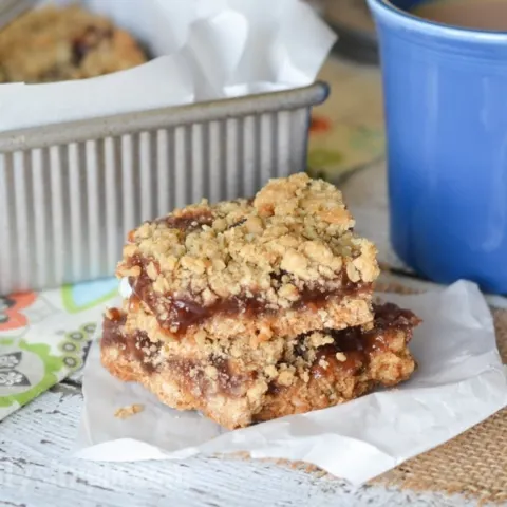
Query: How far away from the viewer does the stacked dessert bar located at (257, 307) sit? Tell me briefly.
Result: Estimated at 41.1 cm.
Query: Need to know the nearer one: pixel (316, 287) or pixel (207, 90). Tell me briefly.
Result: Pixel (316, 287) is closer.
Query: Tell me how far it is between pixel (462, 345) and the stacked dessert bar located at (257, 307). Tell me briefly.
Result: Estimated: 7.6 cm.
